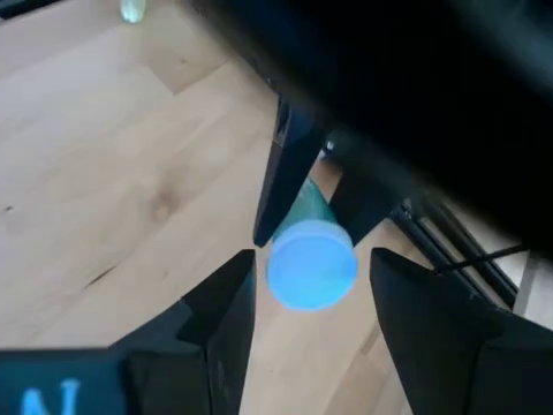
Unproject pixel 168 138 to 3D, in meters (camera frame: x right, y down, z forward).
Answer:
(-0.110, -0.070, 0.380)

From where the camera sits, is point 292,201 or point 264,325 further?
point 264,325

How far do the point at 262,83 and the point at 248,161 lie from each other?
0.11m

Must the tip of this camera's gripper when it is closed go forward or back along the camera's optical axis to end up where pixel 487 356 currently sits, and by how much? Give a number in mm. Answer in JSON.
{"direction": "back", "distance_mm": 53}

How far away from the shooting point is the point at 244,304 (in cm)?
8.4

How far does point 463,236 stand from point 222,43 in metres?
0.41

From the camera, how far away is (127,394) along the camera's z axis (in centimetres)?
3.5

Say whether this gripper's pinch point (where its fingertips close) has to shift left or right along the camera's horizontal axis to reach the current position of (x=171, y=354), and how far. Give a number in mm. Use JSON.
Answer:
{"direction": "left", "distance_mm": 27}

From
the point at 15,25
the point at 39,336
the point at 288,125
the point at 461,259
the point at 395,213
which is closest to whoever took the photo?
the point at 288,125

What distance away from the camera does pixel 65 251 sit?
0.31 metres

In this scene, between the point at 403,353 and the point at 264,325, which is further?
the point at 264,325

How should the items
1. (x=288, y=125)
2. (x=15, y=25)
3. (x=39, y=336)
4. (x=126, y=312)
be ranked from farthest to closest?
(x=15, y=25)
(x=126, y=312)
(x=39, y=336)
(x=288, y=125)

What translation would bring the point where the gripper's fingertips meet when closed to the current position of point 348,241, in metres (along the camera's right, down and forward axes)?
(0.009, -0.007, 0.000)

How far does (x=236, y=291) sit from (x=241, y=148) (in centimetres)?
34.9

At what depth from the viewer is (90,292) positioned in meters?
0.31

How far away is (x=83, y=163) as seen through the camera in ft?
1.10

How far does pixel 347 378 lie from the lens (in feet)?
1.26

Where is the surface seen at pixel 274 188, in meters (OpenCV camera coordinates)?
(-0.001, -0.006, 0.120)

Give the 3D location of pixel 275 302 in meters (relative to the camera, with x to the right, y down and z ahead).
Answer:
(-0.001, 0.096, 0.376)

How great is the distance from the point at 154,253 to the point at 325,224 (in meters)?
0.26

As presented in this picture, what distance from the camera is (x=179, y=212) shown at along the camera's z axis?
0.36m

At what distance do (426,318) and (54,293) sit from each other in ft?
1.00

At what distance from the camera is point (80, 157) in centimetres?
33.7

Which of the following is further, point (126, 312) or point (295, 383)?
point (295, 383)

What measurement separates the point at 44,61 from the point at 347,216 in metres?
0.36

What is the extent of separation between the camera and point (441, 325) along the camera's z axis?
0.07 metres

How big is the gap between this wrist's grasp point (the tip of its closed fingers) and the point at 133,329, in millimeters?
256
